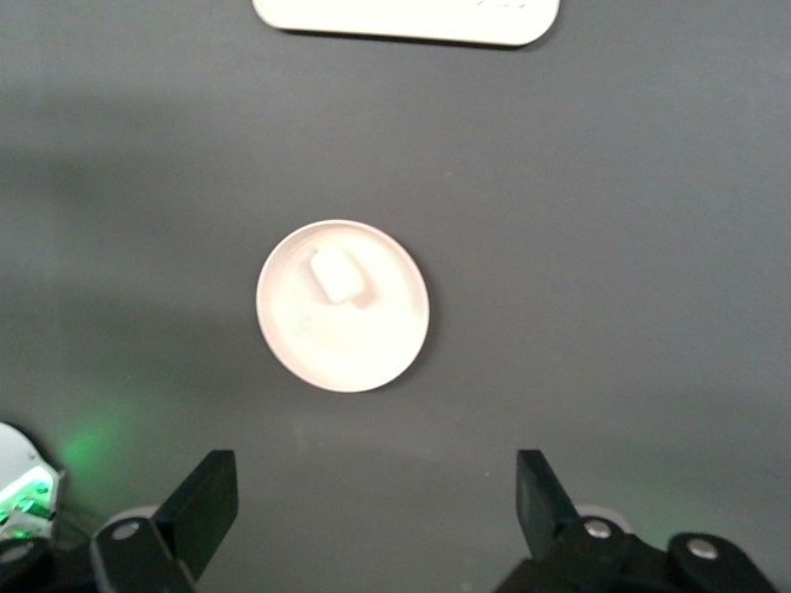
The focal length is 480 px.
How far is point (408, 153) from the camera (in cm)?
50.8
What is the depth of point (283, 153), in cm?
52.9
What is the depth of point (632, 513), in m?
0.559
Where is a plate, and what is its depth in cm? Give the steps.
Location: (371, 346)
Opposite edges: (256, 306), (429, 306)
Span in the image = 429 - 256 = 173 px
Actual span ~ 19.8 cm
Depth = focal length * actual span / span in the image = 480 * 19.8 / 173 = 54.9 cm
